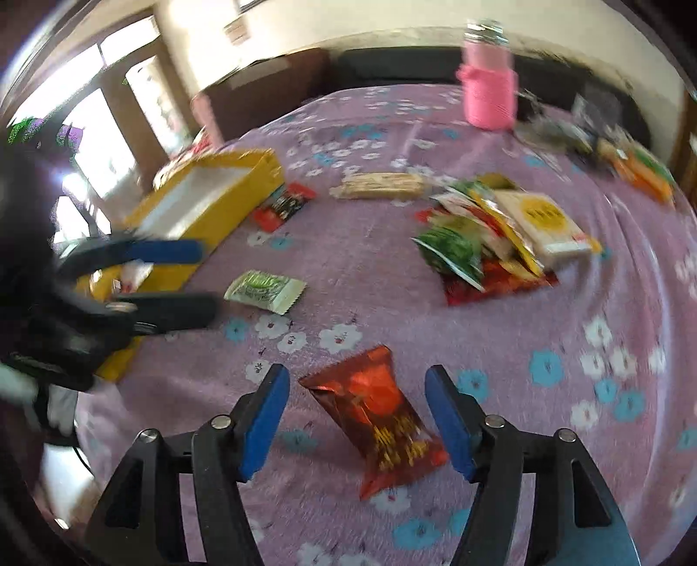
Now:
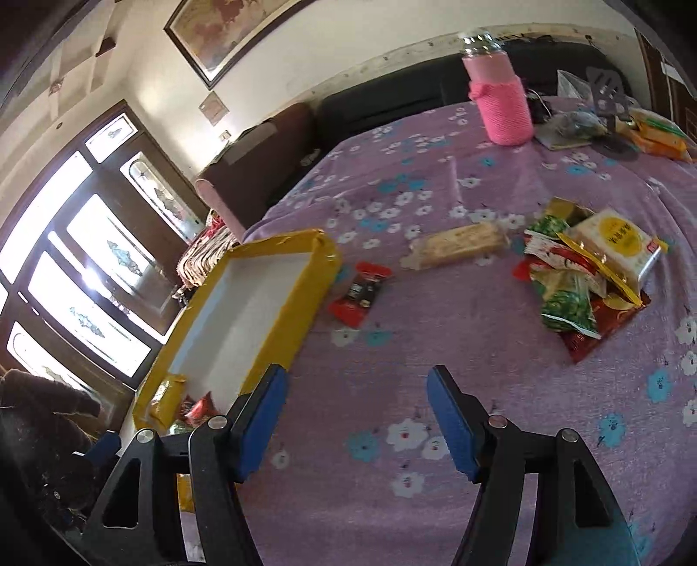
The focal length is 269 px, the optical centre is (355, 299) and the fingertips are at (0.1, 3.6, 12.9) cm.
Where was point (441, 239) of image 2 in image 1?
[368, 178]
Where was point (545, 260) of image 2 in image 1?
[448, 208]
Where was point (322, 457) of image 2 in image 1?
[203, 334]
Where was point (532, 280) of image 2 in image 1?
[428, 221]
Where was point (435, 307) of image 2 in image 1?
[339, 229]
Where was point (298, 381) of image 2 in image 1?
[208, 269]
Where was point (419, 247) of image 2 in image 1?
[348, 181]
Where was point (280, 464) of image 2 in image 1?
[170, 337]
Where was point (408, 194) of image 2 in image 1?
[365, 142]
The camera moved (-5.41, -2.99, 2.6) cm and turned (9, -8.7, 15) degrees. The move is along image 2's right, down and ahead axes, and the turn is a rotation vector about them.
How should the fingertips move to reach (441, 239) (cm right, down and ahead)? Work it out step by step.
In image 1: (368, 178)
Lens distortion: too large to triangulate
Estimated depth ≈ 23.6 cm
Right of the camera ≈ 8.0 cm
Down from the camera ≈ -5.6 cm
From the fingertips = (right, down, depth) - fingertips = (8.0, -5.6, 23.6) - (0.1, 3.6, 12.9) = (7.9, -9.2, 10.7) cm
Is that point where the fingertips would close? no
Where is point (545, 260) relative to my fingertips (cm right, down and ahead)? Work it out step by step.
In image 1: (448, 208)
Lens distortion: too large to triangulate
Estimated depth ≈ 15.6 cm
Right of the camera ≈ 13.6 cm
Down from the camera ≈ -2.8 cm
From the fingertips = (right, down, depth) - fingertips = (13.6, -2.8, 15.6) - (0.1, 3.6, 12.9) = (13.5, -6.4, 2.7) cm
Is that point where the fingertips would close? no
